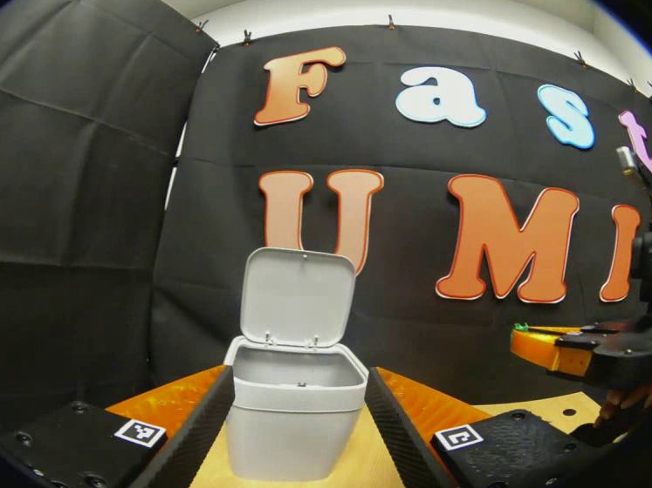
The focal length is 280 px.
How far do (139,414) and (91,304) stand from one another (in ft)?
2.305

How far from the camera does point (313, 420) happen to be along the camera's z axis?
31.7 cm

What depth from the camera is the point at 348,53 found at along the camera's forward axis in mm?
758

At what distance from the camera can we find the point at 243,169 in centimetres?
83.2

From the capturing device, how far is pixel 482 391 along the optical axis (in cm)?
63.2

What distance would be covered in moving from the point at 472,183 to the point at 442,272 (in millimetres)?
256

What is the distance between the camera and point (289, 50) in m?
0.834

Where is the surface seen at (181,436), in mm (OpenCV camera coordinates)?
(-48, 77, 65)

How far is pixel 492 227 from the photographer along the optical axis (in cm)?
59.1

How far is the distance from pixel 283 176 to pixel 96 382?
2.908 ft

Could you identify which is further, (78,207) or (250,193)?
(250,193)

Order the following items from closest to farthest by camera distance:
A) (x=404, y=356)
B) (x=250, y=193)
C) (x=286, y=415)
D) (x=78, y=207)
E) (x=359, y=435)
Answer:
(x=286, y=415) < (x=78, y=207) < (x=359, y=435) < (x=404, y=356) < (x=250, y=193)

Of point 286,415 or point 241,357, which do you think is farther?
point 241,357

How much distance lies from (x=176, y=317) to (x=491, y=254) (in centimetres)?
91.6

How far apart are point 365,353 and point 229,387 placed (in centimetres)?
63.7

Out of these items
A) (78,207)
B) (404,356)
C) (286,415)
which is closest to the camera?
(286,415)

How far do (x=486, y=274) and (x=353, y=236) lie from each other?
35.7 cm

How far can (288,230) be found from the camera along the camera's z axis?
772mm

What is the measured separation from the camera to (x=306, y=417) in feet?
1.031

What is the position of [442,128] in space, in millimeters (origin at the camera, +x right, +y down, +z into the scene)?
(320, -348, 650)

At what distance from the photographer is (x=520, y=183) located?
1.871 feet

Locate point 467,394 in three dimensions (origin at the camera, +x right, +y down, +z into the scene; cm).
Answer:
(43.3, 50.7, 64.4)
